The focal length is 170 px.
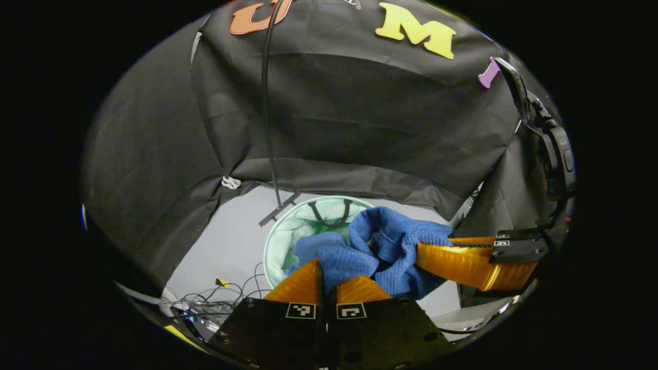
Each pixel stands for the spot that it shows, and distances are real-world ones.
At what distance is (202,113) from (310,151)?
588 mm

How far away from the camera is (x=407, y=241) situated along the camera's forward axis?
13.7cm

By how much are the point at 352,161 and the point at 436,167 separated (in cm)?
49.2

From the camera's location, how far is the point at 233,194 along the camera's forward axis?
0.909 m

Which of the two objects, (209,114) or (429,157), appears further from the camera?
(429,157)

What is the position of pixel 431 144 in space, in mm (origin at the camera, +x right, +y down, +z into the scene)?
(492, -227, 665)

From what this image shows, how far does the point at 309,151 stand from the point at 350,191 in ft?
1.033

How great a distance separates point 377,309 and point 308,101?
2.198 ft

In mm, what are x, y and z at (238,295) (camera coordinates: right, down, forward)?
(-464, 637, 564)

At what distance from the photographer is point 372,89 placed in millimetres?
487

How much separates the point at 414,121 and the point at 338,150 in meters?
0.372

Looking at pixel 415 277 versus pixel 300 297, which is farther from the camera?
pixel 415 277

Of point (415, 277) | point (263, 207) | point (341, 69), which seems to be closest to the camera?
point (415, 277)

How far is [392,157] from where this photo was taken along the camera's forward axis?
75.8 cm

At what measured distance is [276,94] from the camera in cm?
53.4

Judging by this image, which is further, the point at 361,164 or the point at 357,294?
the point at 361,164

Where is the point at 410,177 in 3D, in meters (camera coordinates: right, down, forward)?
(0.474, -0.051, 0.884)

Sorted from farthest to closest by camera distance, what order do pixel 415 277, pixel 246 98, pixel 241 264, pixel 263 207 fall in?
1. pixel 263 207
2. pixel 241 264
3. pixel 246 98
4. pixel 415 277

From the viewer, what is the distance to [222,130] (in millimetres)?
641

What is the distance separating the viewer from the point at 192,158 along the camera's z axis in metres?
0.588

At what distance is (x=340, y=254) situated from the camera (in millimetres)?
125

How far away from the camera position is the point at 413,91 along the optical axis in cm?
46.5

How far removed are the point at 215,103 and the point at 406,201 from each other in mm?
1207
